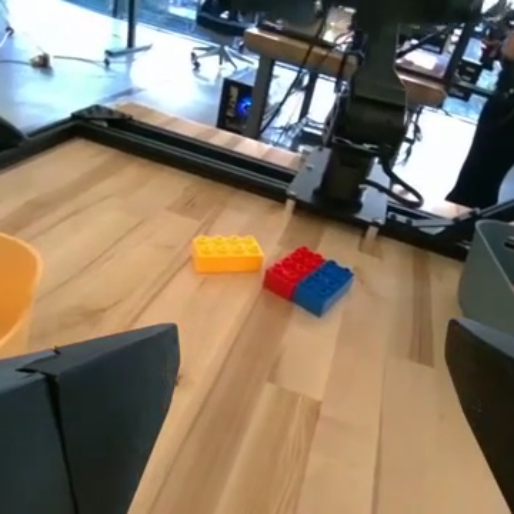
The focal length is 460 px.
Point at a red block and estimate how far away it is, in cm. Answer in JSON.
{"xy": [286, 273], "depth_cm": 43.3}
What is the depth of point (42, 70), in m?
3.32
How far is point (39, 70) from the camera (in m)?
3.31
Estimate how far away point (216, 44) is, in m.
4.11
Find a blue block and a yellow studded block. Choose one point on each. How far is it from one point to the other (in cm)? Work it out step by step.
Blue block: pixel (324, 286), depth ≈ 42.9 cm
Yellow studded block: pixel (226, 254), depth ≈ 43.7 cm
Gap in the image plane ≈ 9.6 cm
Depth gap = 43.7 − 42.9 = 0.8 cm
Total distance = √(gap in the image plane² + depth gap²) = √(9.6² + 0.8²) = 9.6 cm
